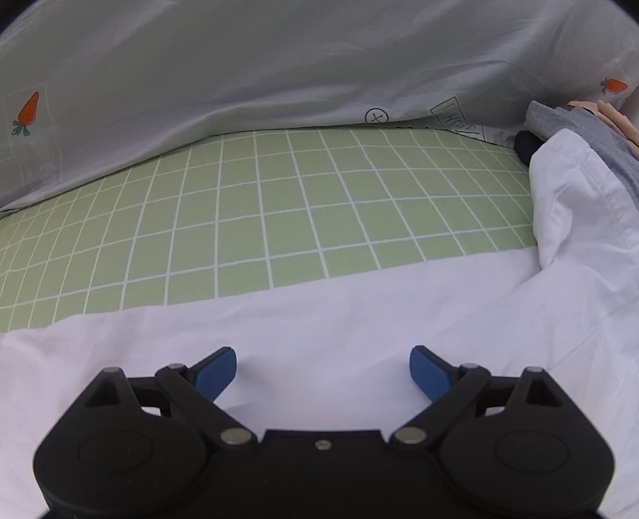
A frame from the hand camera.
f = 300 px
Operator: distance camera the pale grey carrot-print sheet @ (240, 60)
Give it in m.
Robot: 0.239m
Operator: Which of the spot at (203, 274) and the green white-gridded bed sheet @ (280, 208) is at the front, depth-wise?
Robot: the spot at (203, 274)
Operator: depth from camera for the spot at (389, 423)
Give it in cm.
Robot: 14.7cm
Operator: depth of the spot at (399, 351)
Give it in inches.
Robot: 6.8in
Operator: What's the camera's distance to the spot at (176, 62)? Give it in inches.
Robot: 8.5in
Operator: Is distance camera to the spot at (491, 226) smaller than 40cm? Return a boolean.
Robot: true
